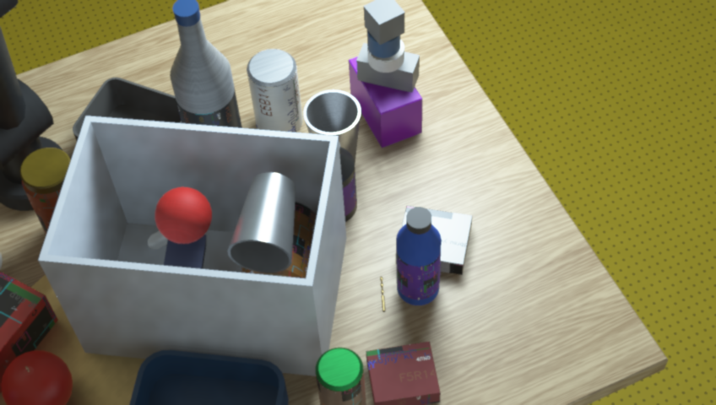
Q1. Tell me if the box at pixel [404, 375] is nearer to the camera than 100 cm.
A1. no

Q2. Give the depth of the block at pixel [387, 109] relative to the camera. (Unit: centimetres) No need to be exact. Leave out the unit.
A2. 154

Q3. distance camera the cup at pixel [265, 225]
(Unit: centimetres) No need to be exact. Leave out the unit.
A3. 129

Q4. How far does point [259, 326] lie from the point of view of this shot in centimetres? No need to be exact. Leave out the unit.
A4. 131

